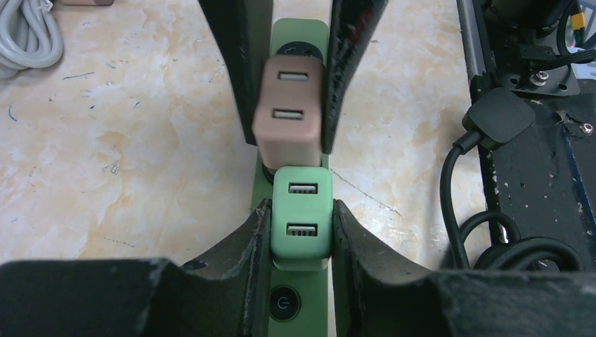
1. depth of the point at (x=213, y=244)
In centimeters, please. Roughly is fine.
19cm
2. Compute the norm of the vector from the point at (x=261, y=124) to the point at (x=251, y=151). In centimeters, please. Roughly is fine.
11cm
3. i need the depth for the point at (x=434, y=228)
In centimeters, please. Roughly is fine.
20cm
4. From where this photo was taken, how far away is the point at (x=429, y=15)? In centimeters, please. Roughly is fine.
31cm
